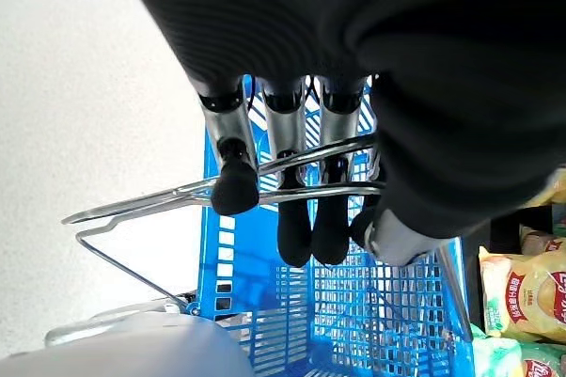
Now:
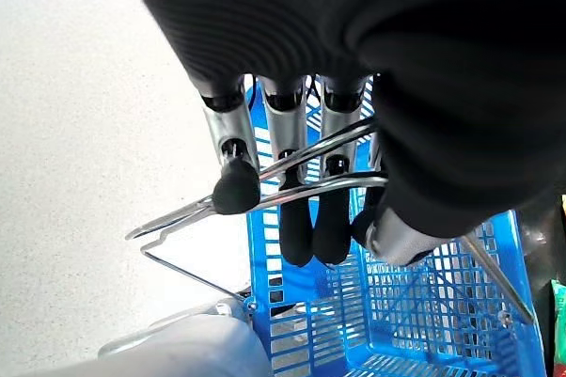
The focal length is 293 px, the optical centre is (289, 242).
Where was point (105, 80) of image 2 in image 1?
[81, 62]
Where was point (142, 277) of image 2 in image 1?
[83, 265]
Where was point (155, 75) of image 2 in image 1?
[134, 68]
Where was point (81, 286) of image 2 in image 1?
[15, 265]
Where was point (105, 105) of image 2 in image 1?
[76, 86]
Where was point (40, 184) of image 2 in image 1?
out of view
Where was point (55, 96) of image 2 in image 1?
[24, 67]
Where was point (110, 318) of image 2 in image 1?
[41, 302]
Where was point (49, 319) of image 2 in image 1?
out of view
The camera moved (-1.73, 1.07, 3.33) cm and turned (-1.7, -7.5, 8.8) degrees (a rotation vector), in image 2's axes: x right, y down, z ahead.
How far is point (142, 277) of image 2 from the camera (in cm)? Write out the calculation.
In image 1: (83, 265)
Lens distortion: small
Without the rotation = (83, 265) rotated by (1.7, 7.5, -8.8) degrees = (141, 281)
Parallax in y = 281 - 277 = 4 px, too small to triangulate
Depth ≈ 52.9 cm
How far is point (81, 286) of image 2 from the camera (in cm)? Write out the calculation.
In image 1: (15, 265)
Lens distortion: small
Without the rotation = (15, 265) rotated by (1.7, 7.5, -8.8) degrees = (85, 289)
Parallax in x = 85 - 81 = 4 px, too small to triangulate
Depth ≈ 50.5 cm
